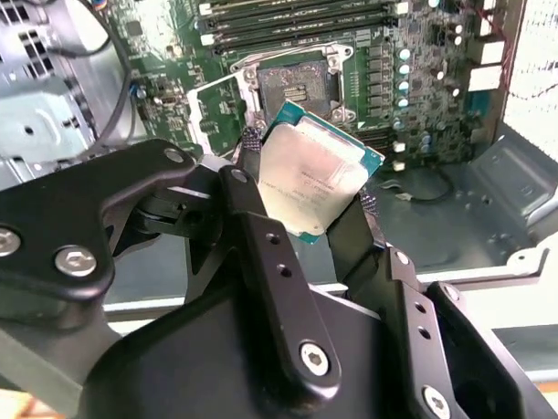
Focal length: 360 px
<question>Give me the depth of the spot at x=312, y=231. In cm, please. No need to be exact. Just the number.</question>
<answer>16</answer>
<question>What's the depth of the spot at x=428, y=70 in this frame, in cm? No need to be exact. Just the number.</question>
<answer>30</answer>
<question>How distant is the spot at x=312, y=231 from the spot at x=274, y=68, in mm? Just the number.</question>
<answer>192</answer>
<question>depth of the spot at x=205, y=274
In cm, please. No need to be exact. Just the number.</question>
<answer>10</answer>
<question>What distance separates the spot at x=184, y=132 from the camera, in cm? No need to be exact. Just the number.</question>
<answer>34</answer>
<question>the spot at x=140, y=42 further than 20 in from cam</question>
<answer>no</answer>
